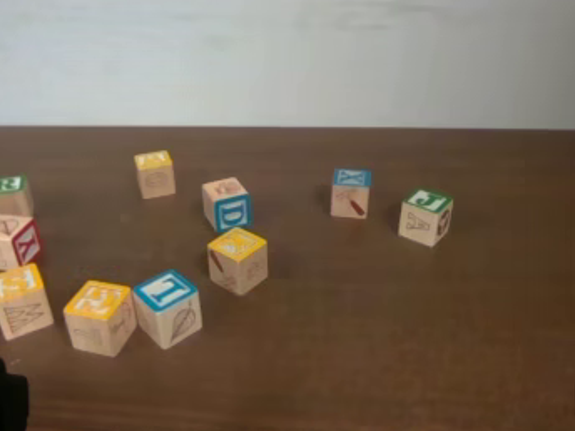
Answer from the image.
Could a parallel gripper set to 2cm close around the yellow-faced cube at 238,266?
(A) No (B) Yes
(A) No
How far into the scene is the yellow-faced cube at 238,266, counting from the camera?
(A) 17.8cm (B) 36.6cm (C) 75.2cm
(B) 36.6cm
